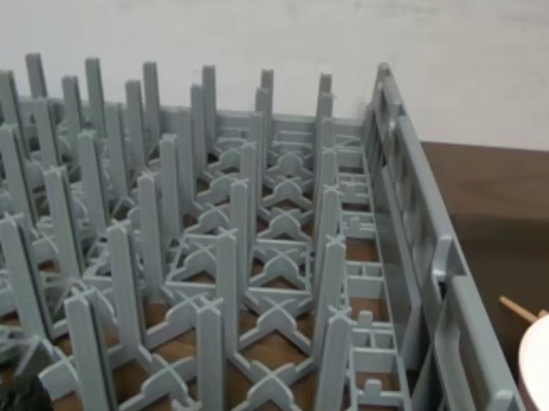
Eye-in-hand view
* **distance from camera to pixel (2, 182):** 0.452 meters
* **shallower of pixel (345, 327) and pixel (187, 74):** pixel (345, 327)
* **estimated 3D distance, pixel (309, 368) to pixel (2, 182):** 0.304 meters
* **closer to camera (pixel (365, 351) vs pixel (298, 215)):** pixel (365, 351)
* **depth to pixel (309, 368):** 0.298 meters
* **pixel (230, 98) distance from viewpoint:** 0.597 meters
